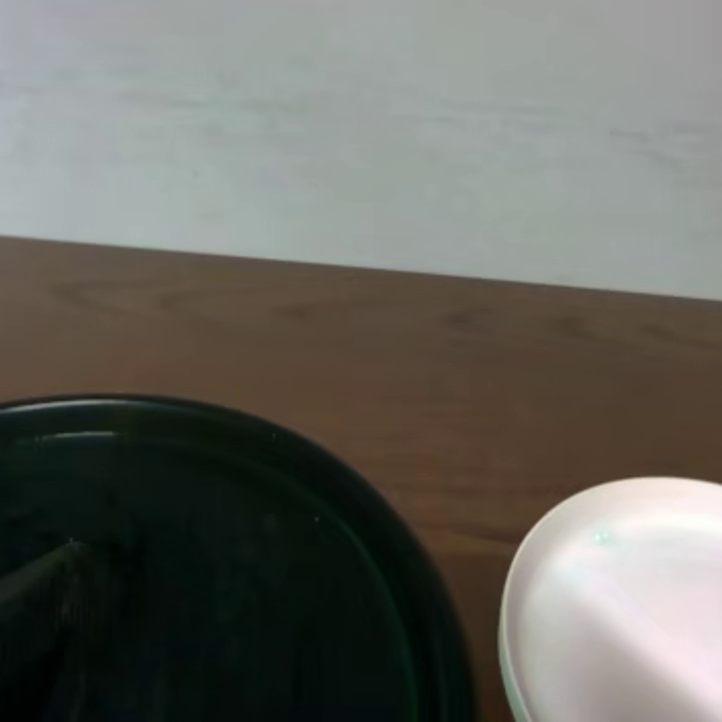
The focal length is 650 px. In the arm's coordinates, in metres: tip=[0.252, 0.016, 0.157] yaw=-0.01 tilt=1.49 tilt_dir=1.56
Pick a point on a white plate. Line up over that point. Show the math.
White plate: pixel (624, 642)
Where the gripper would land: below the picture
Gap right in the picture ≈ 0.099 m
Gap up in the picture ≈ 0.122 m
Picture right, in the arm's axes = (cos(yaw), sin(yaw)) = (cos(-0.01), sin(-0.01)) = (1.000, -0.010)
Picture up, in the arm's axes = (-sin(yaw), cos(yaw)) = (0.010, 1.000)
Move = gap right · picture right + gap up · picture up = 0.099 · (1.000, -0.010) + 0.122 · (0.010, 1.000) = (0.100, 0.121) m
New position = tip + move = (0.252, 0.016) + (0.100, 0.121) = (0.352, 0.137) m
Distance to move = √(0.100² + 0.121²) = 0.157 m
Lined up to begin with (within 0.02 m)? 0.157 ≥ 0.02, so no
